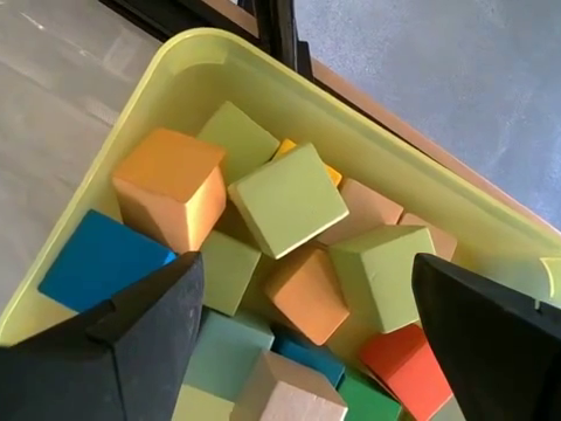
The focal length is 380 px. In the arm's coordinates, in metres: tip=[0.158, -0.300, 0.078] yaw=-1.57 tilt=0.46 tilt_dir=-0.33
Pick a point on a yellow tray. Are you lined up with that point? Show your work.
Yellow tray: at (246, 59)
Spot straight below the gripper: (273, 265)
Offset right in the image ~ -0.016 m
Offset up in the image ~ 0.071 m
Image right, in the arm's axes = (cos(yaw), sin(yaw)) = (cos(-1.57), sin(-1.57)) = (0.001, -1.000)
Image up, in the arm's axes = (-sin(yaw), cos(yaw)) = (1.000, 0.001)
Move = offset right * image right + offset up * image up = -0.016 * (0.001, -1.000) + 0.071 * (1.000, 0.001) = (0.071, 0.016) m
Target = tip + move = (0.158, -0.300) + (0.071, 0.016) = (0.229, -0.284) m
Length of the move = sqrt(0.071**2 + 0.016**2) = 0.073 m
Lined up (within 0.02 m)? 0.073 >= 0.02, so no
